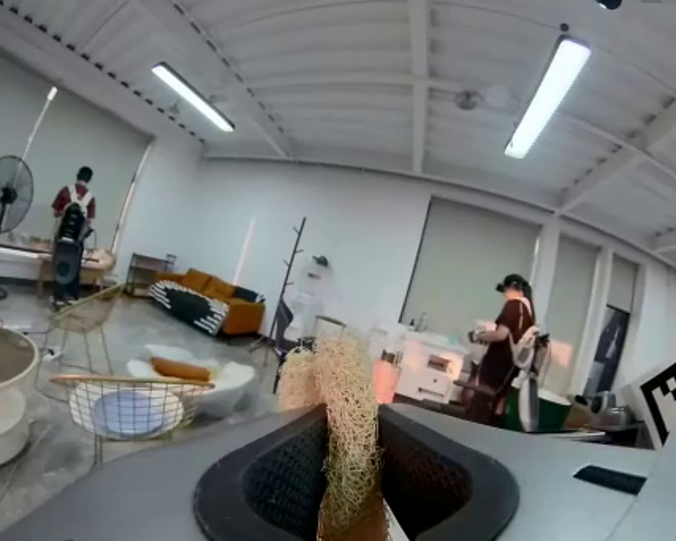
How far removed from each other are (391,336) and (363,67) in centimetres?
255.4

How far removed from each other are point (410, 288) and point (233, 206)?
3.006m

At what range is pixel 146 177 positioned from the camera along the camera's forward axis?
3.156m

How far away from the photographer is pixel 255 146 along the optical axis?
3.605 meters

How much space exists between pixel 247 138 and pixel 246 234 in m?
1.543

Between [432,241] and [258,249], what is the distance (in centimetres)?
245.0

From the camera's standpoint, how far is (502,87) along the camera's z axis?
1272 millimetres

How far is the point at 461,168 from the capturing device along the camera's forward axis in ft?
8.939

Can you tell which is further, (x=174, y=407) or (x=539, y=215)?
(x=539, y=215)

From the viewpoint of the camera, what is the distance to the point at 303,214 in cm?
338.6

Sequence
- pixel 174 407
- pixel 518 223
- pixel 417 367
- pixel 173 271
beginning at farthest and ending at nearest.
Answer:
pixel 173 271 → pixel 518 223 → pixel 417 367 → pixel 174 407

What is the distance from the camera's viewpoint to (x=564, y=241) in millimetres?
2512

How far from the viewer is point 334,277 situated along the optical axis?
10.259 ft

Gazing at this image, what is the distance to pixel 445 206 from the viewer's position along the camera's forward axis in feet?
10.001

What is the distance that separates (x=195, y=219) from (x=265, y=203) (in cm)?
138.8

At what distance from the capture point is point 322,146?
327.1 centimetres

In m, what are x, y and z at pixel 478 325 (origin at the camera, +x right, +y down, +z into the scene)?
(1.786, 0.676, 2.718)

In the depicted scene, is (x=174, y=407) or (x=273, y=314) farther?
(x=273, y=314)

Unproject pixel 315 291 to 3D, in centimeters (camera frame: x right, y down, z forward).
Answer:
(-29.0, 27.8, 311.5)

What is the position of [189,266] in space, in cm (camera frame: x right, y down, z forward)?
(-252.2, -9.6, 373.7)

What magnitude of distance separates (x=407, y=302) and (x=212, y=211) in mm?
3415

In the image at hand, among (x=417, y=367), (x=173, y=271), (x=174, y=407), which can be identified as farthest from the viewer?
(x=173, y=271)

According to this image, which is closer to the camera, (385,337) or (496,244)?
(385,337)
